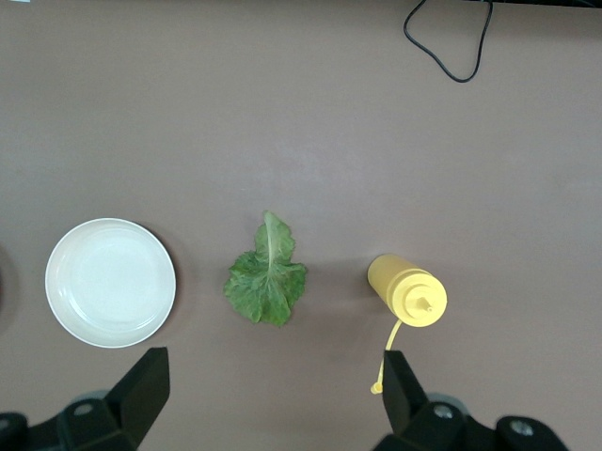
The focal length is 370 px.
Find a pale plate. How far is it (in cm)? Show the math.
Position in the image: (109, 270)
Opposite edges: (45, 282), (175, 282)
Size in pixels = 175 - 45 = 130 px
True size ≈ 19.7 cm
Depth = focal length * true size / size in pixels = 370 * 19.7 / 130 = 56.1 cm
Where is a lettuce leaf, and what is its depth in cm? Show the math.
Position in the image: (264, 287)
Opposite edges: (244, 317), (293, 238)
Size in pixels = sqrt((293 - 244)^2 + (317 - 238)^2) = 93 px
True size ≈ 14.2 cm
Depth = focal length * true size / size in pixels = 370 * 14.2 / 93 = 56.5 cm
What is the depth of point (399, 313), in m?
0.408
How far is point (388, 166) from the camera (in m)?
0.561
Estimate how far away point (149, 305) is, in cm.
56.5
